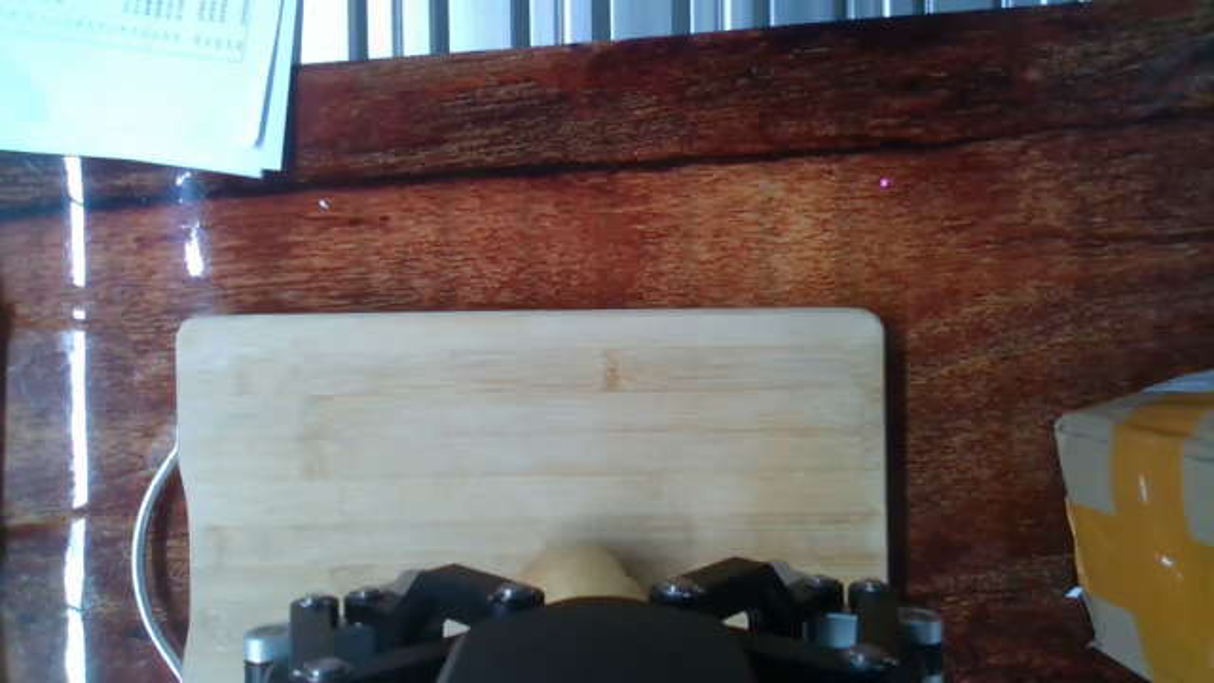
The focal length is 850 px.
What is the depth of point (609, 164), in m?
0.42
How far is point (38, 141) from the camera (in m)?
0.42
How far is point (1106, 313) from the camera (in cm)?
42.8
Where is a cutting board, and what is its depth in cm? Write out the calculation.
Position in the image: (410, 439)
Endpoints: (188, 500), (882, 482)
Size in the image = sqrt((882 - 188)^2 + (500 - 482)^2) = 694 px
Real size ≈ 32.8 cm
Distance = focal length * real size / size in the image = 850 * 32.8 / 694 = 40.2 cm
